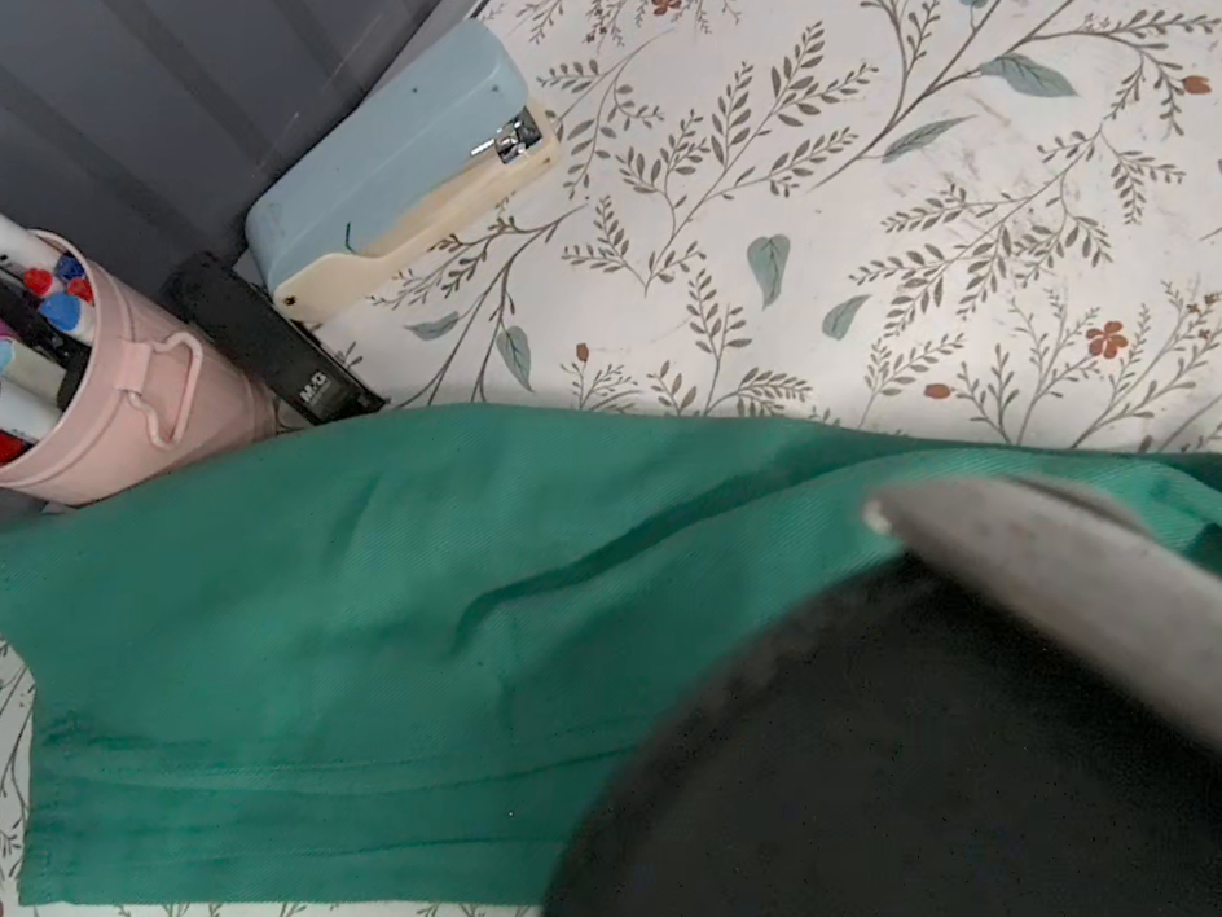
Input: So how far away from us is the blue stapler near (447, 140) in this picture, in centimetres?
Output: Around 37.7 cm.
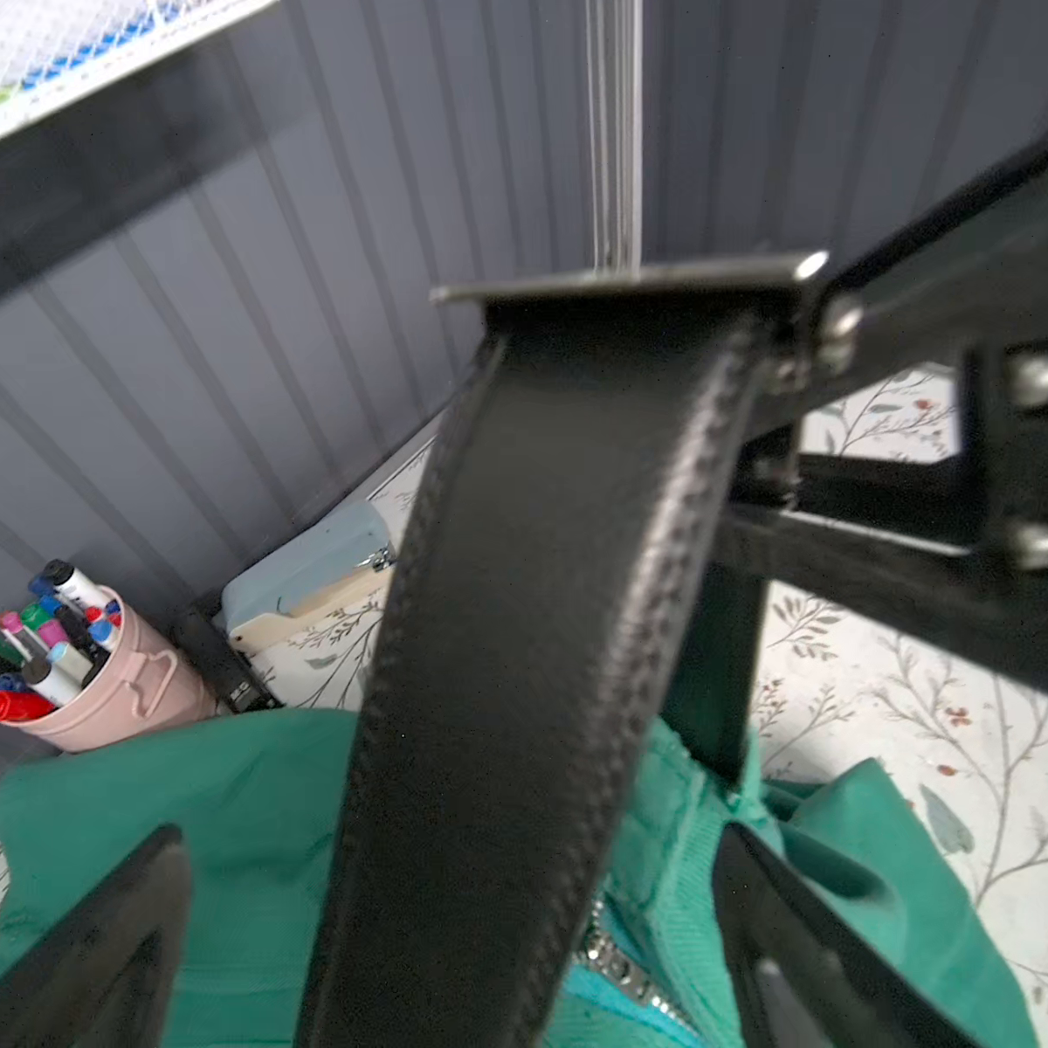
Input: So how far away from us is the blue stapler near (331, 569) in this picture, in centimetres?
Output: Around 45.7 cm.
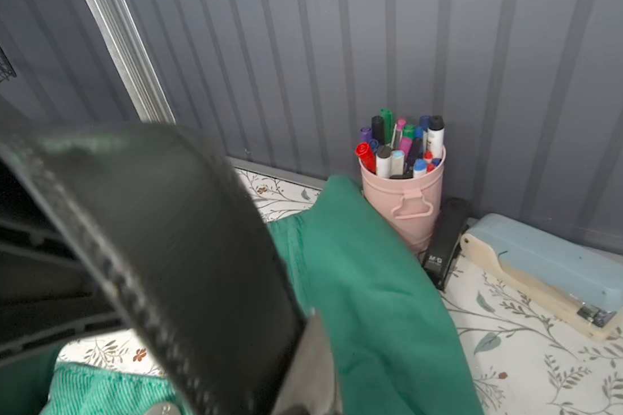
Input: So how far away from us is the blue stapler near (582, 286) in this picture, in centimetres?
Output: Around 34.4 cm.
